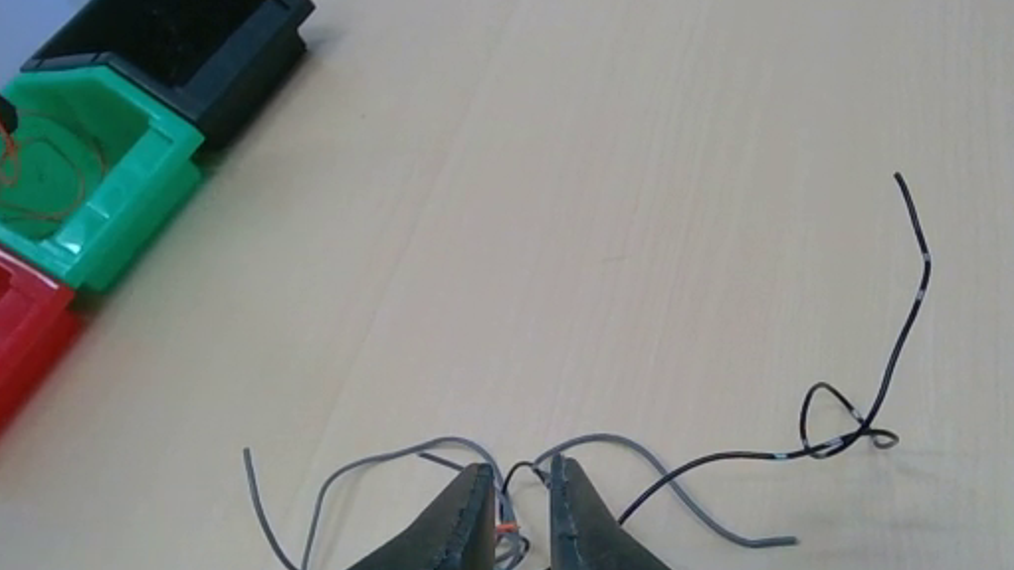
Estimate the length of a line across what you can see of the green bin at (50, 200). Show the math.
Actual span ≈ 12.0 cm
Edges: (0, 244), (136, 87)
Apparent span = √((136 − 0)² + (244 − 87)²) = 208 px
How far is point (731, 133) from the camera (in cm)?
31.3
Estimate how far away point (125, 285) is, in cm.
46.7
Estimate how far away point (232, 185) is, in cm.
47.7
